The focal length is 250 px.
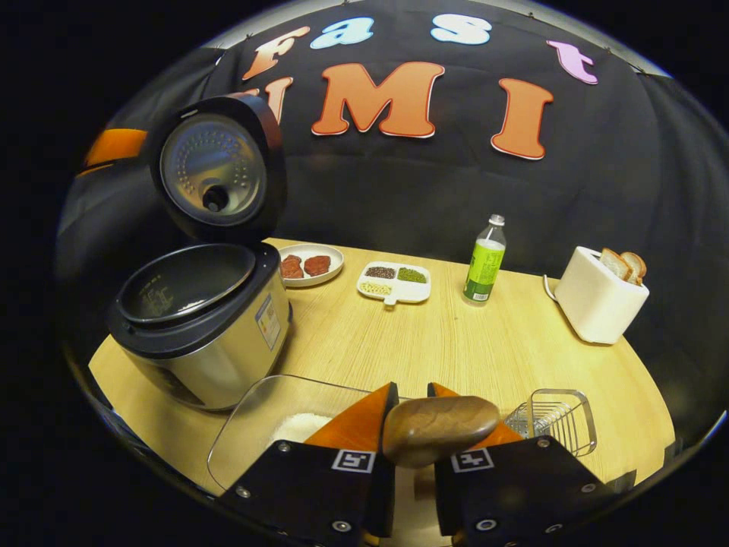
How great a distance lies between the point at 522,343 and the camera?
0.352 m

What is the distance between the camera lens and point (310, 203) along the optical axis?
29.16 inches

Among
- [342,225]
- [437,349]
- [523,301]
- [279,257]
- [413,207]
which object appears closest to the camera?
[279,257]

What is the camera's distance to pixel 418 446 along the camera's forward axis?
0.065m

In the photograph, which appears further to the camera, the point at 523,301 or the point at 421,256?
the point at 421,256

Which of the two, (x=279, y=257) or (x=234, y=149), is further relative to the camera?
(x=279, y=257)

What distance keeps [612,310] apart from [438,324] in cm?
35.0

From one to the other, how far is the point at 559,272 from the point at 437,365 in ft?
2.000

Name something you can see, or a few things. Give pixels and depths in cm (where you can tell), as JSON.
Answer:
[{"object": "white toaster", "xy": [594, 298], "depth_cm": 29.8}, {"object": "green-labelled bottle", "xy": [484, 260], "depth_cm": 42.2}, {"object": "wire basket holder", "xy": [556, 419]}, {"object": "steel-sided rice cooker", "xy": [203, 334]}, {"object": "white divided dish", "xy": [393, 282], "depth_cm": 54.7}, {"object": "clear rectangular rice container", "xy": [275, 425]}]

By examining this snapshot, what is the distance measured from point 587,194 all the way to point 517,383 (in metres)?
0.662

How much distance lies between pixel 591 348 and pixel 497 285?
313 millimetres

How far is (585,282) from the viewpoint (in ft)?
1.119

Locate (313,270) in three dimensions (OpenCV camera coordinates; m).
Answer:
(-0.129, -0.010, 0.596)

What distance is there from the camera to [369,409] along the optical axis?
0.110 meters

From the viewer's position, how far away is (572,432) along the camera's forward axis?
0.521ft

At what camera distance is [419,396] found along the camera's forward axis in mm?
274

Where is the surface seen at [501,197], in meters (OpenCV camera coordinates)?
(0.371, -0.248, 0.564)

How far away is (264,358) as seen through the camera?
24.4 centimetres
